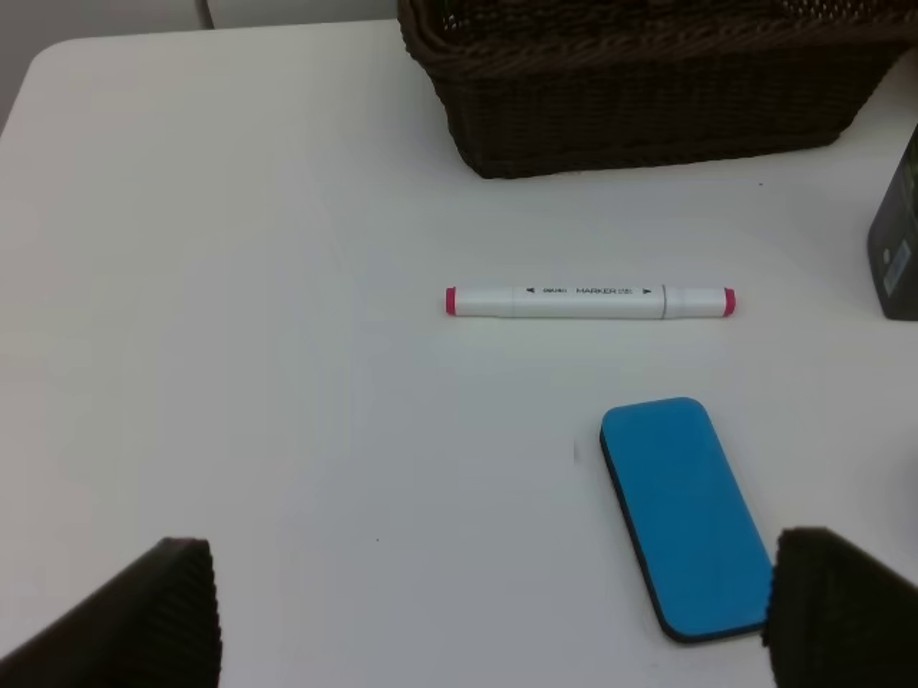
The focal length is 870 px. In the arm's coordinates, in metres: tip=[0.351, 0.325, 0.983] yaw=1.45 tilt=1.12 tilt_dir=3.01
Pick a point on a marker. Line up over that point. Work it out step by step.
Marker: at (588, 301)
Where the gripper would land: below the picture
Error right in the picture ~ 0.066 m
Error up in the picture ~ 0.254 m
Picture right, in the arm's axes = (cos(yaw), sin(yaw)) = (cos(1.45), sin(1.45)) = (0.121, 0.993)
Picture up, in the arm's axes = (-sin(yaw), cos(yaw)) = (-0.993, 0.121)
Move = error right * picture right + error up * picture up = 0.066 * (0.121, 0.993) + 0.254 * (-0.993, 0.121) = (-0.244, 0.096) m
Goal = tip + move = (0.351, 0.325) + (-0.244, 0.096) = (0.107, 0.421) m
Length of the move = sqrt((-0.244)**2 + 0.096**2) = 0.262 m
Lined up before the move (within 0.02 m)? 0.262 >= 0.02, so no
